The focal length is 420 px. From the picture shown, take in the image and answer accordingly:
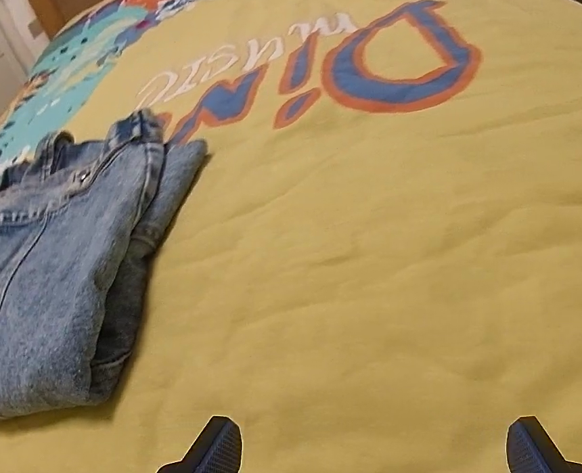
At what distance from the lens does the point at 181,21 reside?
78.1 cm

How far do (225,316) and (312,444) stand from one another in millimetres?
77

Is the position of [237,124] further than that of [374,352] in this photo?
Yes

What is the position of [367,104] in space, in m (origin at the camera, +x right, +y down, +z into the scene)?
(0.050, -0.093, 0.278)

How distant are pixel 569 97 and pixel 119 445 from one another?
336mm

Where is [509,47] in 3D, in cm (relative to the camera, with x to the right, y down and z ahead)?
(17.1, -16.9, 29.3)

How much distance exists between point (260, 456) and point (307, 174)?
0.515 feet

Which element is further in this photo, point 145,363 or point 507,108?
point 507,108

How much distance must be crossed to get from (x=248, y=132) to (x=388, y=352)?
0.685ft

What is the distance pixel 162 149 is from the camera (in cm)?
30.8

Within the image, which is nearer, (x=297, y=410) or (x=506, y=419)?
(x=506, y=419)

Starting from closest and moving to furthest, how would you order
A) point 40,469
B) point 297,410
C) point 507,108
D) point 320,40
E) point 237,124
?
1. point 297,410
2. point 40,469
3. point 507,108
4. point 237,124
5. point 320,40

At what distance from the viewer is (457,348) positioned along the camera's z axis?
0.145 meters

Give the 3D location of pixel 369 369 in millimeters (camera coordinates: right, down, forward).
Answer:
(29, 51, 153)

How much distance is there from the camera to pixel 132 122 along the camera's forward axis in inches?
12.73

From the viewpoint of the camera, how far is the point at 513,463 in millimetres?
90

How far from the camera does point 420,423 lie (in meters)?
0.133

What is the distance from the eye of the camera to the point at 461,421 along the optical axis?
12.7 centimetres

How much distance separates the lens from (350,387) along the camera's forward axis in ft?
0.496

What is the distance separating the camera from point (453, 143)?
22.3cm

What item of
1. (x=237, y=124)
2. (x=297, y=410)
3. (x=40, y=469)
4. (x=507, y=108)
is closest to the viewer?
(x=297, y=410)

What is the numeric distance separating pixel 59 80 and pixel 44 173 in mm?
781
